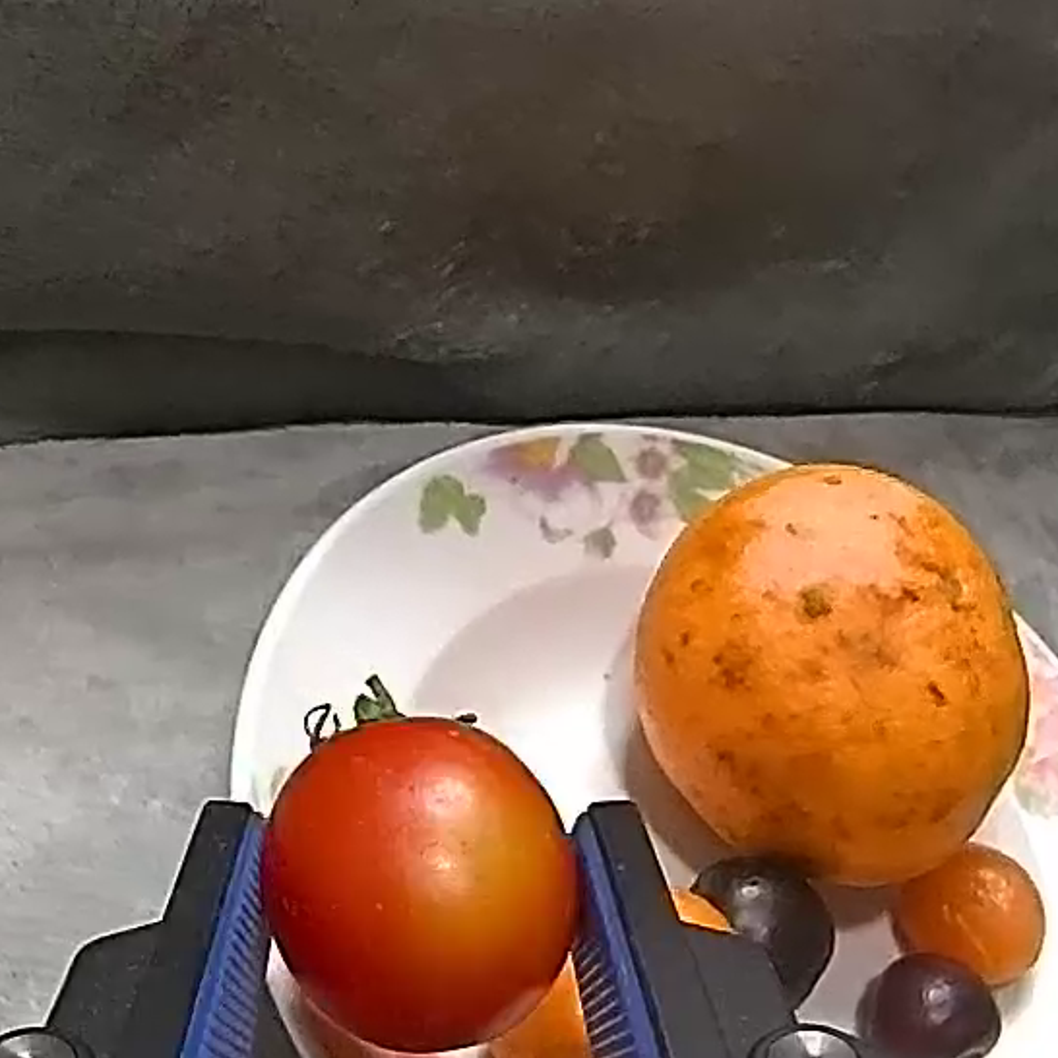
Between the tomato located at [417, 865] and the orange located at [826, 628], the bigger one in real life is the orange.
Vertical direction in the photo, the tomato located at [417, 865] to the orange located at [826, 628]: up.
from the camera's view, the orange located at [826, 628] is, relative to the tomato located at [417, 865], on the right.
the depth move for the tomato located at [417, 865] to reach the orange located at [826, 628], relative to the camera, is farther
